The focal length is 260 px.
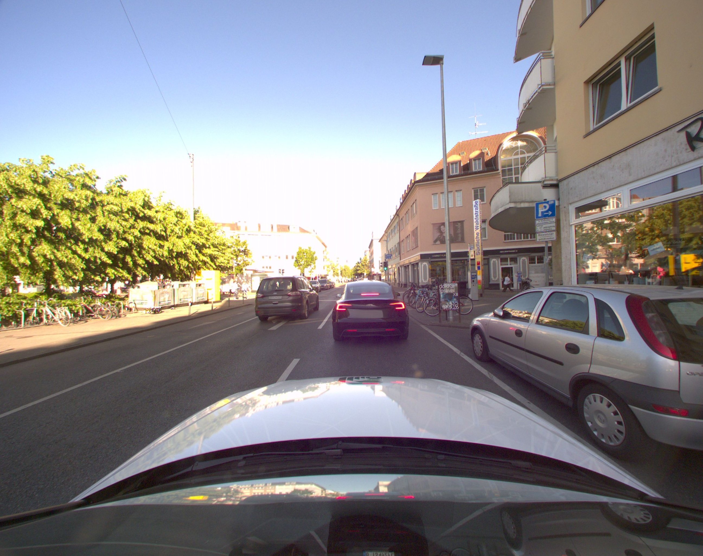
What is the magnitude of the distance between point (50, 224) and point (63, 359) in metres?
8.62

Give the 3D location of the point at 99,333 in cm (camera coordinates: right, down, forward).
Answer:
(-876, 191, 898)

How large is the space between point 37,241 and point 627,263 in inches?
780

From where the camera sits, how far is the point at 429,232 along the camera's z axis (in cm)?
2702

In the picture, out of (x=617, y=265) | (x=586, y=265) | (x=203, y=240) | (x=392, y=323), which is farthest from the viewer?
(x=203, y=240)

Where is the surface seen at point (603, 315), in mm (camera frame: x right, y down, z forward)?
(2277, 351, 2419)

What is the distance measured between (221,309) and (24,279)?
7.47 meters

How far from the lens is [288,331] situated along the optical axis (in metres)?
7.78

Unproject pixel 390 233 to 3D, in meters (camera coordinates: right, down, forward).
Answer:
(6.52, -8.18, 51.08)

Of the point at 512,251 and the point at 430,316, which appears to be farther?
the point at 512,251

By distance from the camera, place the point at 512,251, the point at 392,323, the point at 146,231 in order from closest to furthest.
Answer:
the point at 392,323
the point at 146,231
the point at 512,251

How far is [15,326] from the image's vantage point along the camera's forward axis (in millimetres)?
9857

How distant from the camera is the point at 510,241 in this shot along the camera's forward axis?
2441 centimetres

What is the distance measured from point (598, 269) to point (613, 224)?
2047mm

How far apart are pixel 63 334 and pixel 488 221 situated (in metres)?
15.9

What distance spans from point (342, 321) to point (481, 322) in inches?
111

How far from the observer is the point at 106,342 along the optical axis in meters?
7.72

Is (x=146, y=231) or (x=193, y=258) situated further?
(x=193, y=258)

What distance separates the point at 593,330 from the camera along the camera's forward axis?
7.92ft

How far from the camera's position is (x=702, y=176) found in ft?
16.5

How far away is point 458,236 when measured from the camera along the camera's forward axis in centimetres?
2601

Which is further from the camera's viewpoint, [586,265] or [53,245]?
[53,245]

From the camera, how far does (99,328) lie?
9737 mm
